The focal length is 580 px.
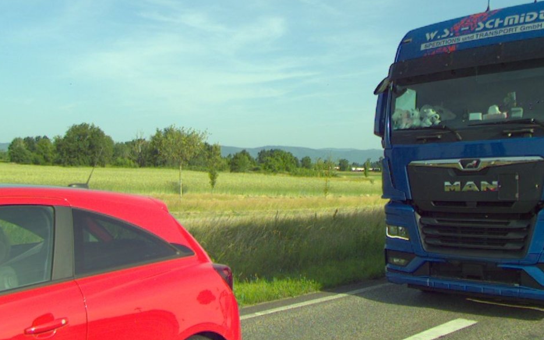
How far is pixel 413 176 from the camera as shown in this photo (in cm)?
785

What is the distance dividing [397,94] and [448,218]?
170 cm

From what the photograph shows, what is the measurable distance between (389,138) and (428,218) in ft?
3.77

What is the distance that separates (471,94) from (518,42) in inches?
62.8

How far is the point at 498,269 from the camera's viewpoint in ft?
24.1

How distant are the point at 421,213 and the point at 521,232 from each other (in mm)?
1432

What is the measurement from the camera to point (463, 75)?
9.03 m

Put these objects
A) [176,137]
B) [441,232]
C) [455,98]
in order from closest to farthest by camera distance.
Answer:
[441,232] → [455,98] → [176,137]

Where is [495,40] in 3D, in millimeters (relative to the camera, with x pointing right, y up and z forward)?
(2642, 1496, 7581)

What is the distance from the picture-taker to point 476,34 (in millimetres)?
7749

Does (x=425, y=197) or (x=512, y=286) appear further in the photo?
(x=425, y=197)

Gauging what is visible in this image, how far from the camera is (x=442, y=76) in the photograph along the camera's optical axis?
30.6 ft

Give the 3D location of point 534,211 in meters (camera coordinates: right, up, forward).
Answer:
(2.96, -0.46, 7.26)

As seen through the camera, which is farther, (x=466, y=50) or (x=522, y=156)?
(x=466, y=50)

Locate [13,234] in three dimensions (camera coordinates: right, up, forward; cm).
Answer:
(-126, -31, 266)

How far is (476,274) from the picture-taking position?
766 cm

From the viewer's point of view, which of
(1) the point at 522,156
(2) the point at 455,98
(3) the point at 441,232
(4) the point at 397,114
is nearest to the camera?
(1) the point at 522,156

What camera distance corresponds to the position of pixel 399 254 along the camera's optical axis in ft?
26.5

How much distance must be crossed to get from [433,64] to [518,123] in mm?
1322

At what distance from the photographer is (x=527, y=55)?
726cm

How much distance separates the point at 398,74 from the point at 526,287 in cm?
296

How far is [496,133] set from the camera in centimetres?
728

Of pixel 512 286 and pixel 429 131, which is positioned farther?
pixel 429 131
